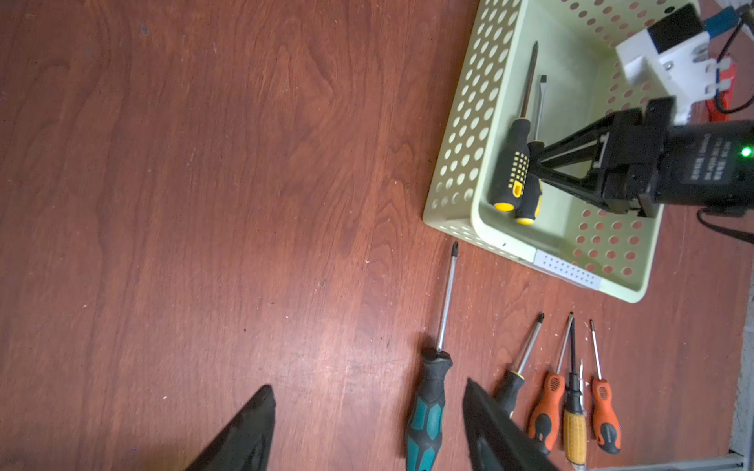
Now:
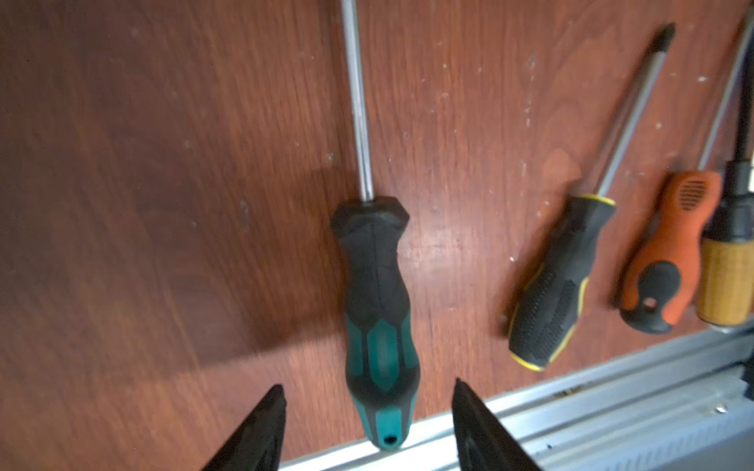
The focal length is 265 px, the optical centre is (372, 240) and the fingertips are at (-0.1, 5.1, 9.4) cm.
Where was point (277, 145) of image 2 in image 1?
[408, 319]
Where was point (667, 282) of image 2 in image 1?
[546, 425]
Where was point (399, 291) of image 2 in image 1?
[443, 394]
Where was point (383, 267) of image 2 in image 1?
[440, 381]
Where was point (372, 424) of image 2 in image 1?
[419, 458]
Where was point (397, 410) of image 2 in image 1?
[433, 453]
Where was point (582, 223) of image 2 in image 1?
[511, 383]
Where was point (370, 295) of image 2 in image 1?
[433, 392]
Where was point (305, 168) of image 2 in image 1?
[414, 330]
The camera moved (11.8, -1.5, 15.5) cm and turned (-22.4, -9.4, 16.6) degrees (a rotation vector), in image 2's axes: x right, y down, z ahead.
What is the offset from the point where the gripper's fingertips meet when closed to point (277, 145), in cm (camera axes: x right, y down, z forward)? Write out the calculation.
Match in image 1: (408, 319)
Lens distortion: small
With the camera's turn undone = (408, 319) rotated by (22.4, 9.4, -16.6) degrees = (458, 195)
Parallax in x = 458 - 277 = 181 px
Pixels from centre = 458 - 372 = 86 px
Depth = (focal length × move right - pixels from centre × move ahead) / parallax = (265 × 11.8 - 86 × 15.5) / 181 = (3127 - 1333) / 181 = 1794 / 181 = 9.9 cm
Right of the camera ≈ -3.6 cm
Down from the camera ≈ -3.3 cm
From the fingertips = (right, down, depth) - fingertips = (-3.6, -3.3, 9.9) - (-0.1, 5.1, 9.4) = (-3.5, -8.4, 0.5) cm
Between the fingers? no
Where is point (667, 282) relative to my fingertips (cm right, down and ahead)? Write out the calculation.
Match in image 1: (546, 425)
Lens distortion: small, but non-square pixels can throw off triangulation
Estimated depth ≈ 13.9 cm
Right of the camera ≈ 15.6 cm
Down from the camera ≈ 2.0 cm
From the fingertips = (right, down, depth) - fingertips = (15.6, 2.0, 13.9) - (-0.1, 5.1, 9.4) = (15.7, -3.1, 4.5) cm
Between the fingers? no
